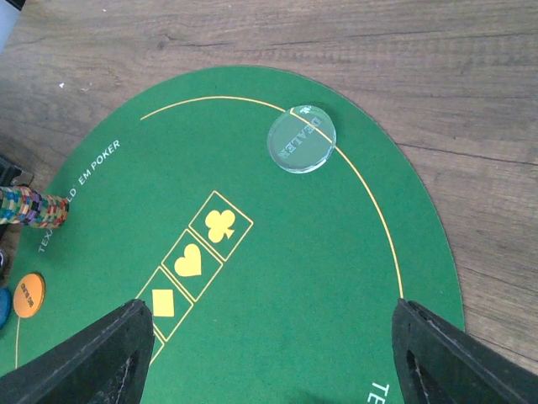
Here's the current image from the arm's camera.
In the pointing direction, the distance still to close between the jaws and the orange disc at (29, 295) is 219 millimetres.
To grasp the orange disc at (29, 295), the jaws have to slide left.
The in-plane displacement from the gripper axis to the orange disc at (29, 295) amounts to 280 millimetres left and 185 millimetres down.
